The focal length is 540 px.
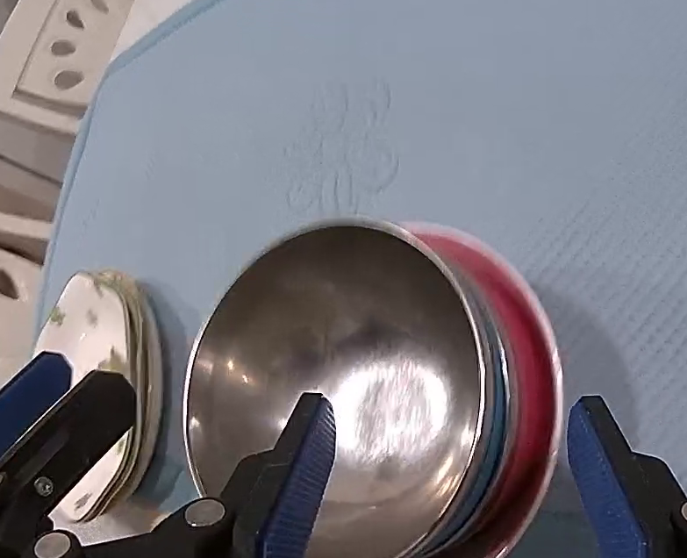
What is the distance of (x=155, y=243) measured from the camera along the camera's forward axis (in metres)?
0.440

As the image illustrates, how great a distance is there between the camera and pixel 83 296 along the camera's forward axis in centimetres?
41.7

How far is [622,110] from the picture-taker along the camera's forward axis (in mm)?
227

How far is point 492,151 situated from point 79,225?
1.559 feet

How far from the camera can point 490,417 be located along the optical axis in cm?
13.9

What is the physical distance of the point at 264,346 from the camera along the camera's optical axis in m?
0.206

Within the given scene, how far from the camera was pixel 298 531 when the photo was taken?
0.089 m

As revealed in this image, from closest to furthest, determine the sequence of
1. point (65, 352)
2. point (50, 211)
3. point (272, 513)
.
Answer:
point (272, 513) → point (65, 352) → point (50, 211)

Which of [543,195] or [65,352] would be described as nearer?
[543,195]

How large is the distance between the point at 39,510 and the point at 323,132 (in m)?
0.286

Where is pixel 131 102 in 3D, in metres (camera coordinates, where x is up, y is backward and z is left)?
(0.196, -0.564, 0.249)

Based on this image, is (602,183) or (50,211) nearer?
(602,183)

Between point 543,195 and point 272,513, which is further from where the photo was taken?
point 543,195

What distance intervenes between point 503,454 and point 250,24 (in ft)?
1.437

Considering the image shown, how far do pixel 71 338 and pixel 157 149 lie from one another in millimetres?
189

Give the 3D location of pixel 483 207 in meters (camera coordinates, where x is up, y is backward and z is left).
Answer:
(0.036, -0.262, -0.069)

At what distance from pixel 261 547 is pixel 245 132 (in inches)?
14.51

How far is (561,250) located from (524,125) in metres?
0.073

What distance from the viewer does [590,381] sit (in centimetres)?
20.7

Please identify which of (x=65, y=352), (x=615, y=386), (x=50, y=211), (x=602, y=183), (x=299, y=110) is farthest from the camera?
(x=50, y=211)

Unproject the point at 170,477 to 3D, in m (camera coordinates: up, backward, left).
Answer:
(-0.139, -0.356, 0.127)

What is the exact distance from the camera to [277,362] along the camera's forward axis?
20.5 cm

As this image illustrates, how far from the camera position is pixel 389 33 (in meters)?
0.339
